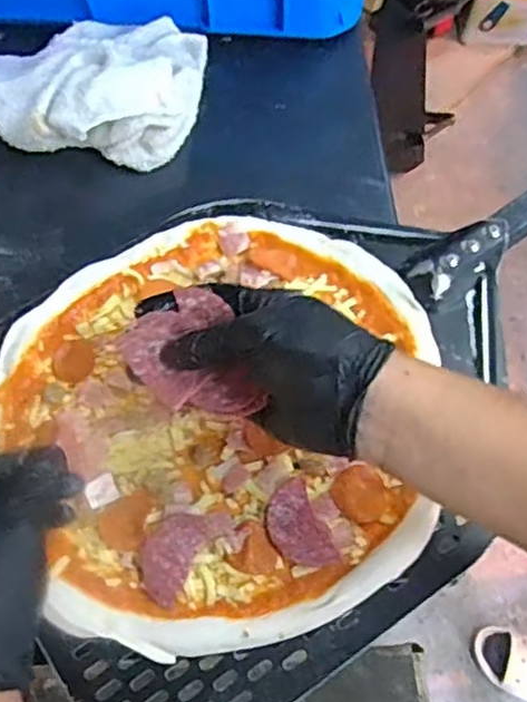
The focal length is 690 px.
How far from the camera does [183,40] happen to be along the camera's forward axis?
2.158 feet

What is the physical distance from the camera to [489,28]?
2.096 m

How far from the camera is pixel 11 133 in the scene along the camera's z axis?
60.0 centimetres

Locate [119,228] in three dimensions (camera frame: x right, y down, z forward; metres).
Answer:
(-0.121, -0.101, 0.590)

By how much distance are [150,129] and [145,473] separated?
0.290 meters

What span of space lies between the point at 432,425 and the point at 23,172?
1.446ft

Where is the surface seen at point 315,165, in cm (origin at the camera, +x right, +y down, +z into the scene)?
(4.4, -15.8, 62.6)

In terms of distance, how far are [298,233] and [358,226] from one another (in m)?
0.047

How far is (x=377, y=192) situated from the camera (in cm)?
59.4

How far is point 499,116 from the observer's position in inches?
81.54

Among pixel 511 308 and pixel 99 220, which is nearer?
pixel 99 220

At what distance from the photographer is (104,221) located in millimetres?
594

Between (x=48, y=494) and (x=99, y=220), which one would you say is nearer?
(x=48, y=494)

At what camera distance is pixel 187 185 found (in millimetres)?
615

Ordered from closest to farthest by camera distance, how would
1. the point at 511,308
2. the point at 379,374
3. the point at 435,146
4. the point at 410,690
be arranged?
the point at 379,374
the point at 410,690
the point at 511,308
the point at 435,146

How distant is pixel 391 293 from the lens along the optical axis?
0.527 meters

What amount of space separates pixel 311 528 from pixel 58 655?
0.592 ft

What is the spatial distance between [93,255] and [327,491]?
28.2cm

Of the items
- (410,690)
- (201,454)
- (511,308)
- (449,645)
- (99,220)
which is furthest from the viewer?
(511,308)

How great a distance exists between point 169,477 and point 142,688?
5.40 inches

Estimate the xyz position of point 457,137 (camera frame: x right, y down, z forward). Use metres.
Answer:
(0.518, -0.565, 1.993)

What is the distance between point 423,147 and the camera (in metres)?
1.989
